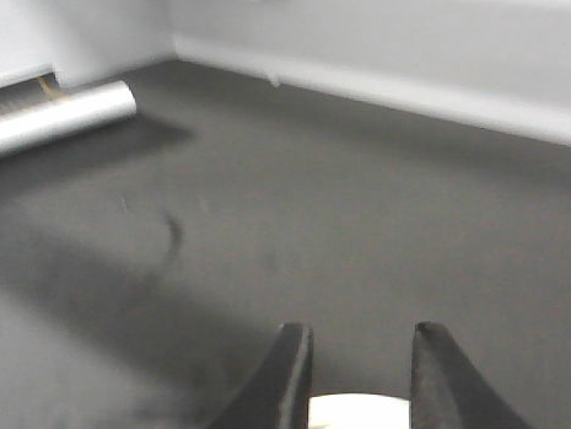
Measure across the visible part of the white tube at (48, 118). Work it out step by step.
True span ≈ 4.4 cm
Endpoints: (43, 103), (54, 137)
Span in pixels = sqrt((54 - 43)^2 + (137 - 103)^2) = 36 px
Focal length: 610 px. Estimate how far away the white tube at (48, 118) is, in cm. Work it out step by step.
Depth = focal length * true span / span in pixels = 610 * 4.4 / 36 = 74.6 cm
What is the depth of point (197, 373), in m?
0.41
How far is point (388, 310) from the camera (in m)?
0.47
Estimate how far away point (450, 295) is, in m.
0.49
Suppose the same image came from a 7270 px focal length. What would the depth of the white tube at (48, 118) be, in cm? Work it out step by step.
Depth = focal length * true span / span in pixels = 7270 * 4.4 / 36 = 888.6 cm
